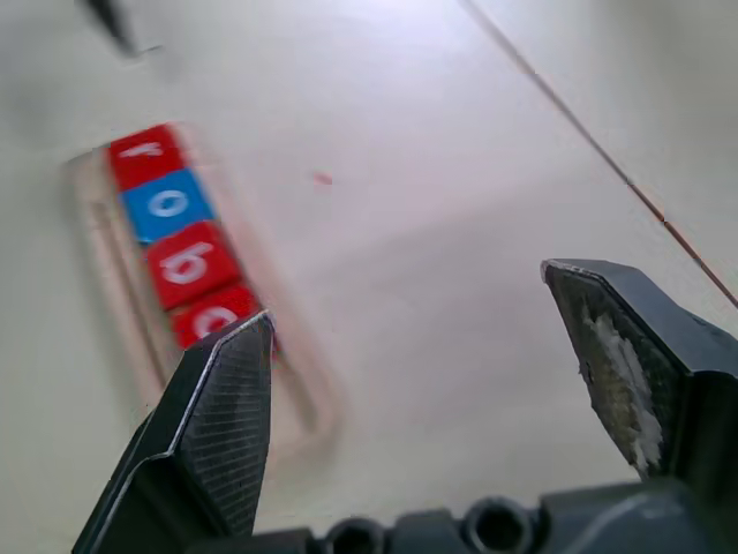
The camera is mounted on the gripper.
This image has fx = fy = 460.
> Can you measure point (468,23) to point (707,244)? (in m)
~0.163 meters
> Can you measure point (348,285) to point (306,373)? (in m)
~0.038 meters
> Can you measure point (398,204) to point (656,423)? (in m)
~0.144 meters
> What's the depth to point (348,285)? (in m)
~0.179 meters
